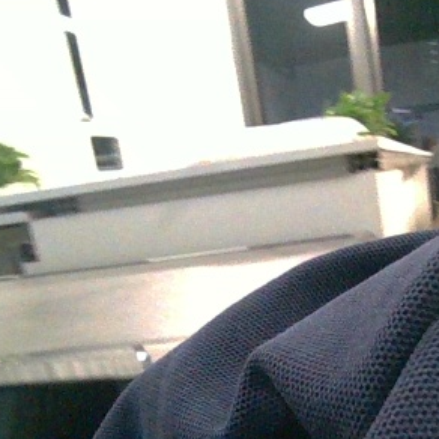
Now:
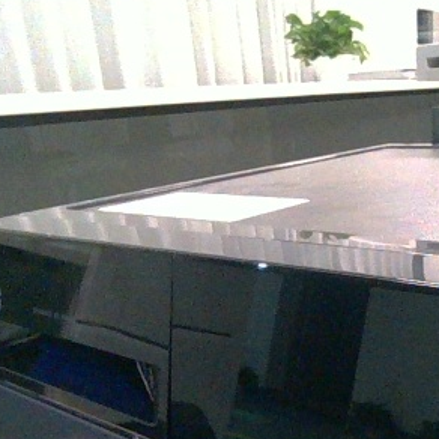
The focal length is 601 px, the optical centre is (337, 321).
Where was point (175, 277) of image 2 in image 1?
out of view
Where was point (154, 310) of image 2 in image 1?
out of view
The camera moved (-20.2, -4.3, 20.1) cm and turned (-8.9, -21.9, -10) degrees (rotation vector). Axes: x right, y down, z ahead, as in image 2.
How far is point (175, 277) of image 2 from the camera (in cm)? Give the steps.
Match in image 1: out of view, so can't triangulate
Estimated depth ≈ 27.9 cm
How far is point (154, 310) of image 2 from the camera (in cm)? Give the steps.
Match in image 1: out of view, so can't triangulate
Estimated depth ≈ 29.1 cm
